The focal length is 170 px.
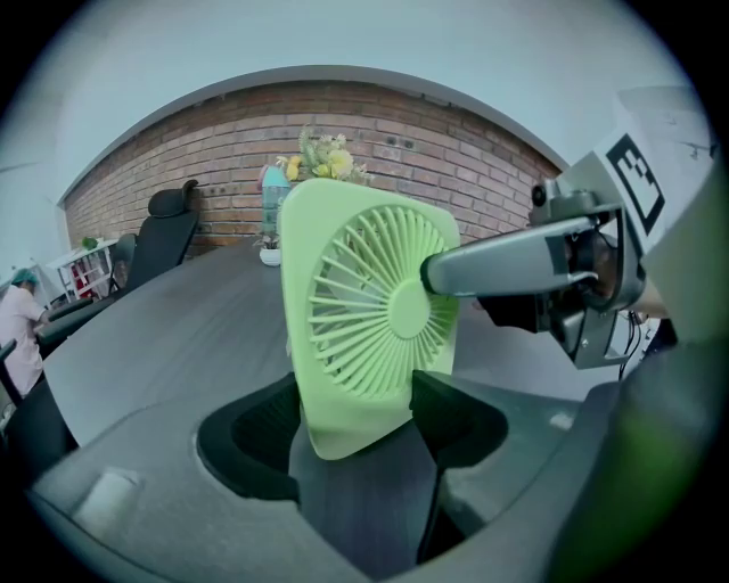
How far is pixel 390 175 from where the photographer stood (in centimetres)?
61.8

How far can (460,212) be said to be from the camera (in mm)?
682

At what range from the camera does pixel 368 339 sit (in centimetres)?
8.4

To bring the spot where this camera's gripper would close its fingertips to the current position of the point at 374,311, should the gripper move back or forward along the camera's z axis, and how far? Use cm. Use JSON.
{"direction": "back", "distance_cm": 2.6}

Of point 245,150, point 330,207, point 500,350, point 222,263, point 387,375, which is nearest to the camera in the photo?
point 330,207

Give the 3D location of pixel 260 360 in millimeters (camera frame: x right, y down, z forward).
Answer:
(-111, 79, 163)

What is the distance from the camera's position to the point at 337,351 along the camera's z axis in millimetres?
77

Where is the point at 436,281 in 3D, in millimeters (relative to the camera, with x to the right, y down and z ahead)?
(41, -4, 91)

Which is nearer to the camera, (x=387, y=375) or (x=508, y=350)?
(x=387, y=375)

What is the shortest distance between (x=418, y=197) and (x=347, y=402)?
0.767 m

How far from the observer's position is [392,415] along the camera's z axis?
9.5 cm

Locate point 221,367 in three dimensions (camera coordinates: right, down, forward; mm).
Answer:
(-148, 84, 142)

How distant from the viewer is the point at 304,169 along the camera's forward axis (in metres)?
0.371

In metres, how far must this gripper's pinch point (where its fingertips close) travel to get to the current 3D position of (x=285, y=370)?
0.105

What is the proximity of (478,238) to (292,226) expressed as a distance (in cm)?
92.6

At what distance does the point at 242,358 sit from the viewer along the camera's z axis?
16.0cm

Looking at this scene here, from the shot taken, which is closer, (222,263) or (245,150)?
(222,263)

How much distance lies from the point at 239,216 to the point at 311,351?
0.863m

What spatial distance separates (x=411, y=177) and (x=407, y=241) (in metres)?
0.707

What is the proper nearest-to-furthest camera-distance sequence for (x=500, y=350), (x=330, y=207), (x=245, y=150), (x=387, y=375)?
(x=330, y=207)
(x=387, y=375)
(x=500, y=350)
(x=245, y=150)

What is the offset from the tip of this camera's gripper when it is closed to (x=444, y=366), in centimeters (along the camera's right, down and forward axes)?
(5.3, 0.5, 0.4)

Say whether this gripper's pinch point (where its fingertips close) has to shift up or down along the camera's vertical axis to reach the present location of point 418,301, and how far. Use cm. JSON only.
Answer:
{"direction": "up", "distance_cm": 4.6}

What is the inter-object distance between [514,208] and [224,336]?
116.6 centimetres

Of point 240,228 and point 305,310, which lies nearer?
point 305,310

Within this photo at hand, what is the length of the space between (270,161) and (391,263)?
0.805 metres

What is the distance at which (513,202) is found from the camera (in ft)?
2.129

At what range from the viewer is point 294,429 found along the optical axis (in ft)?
0.228
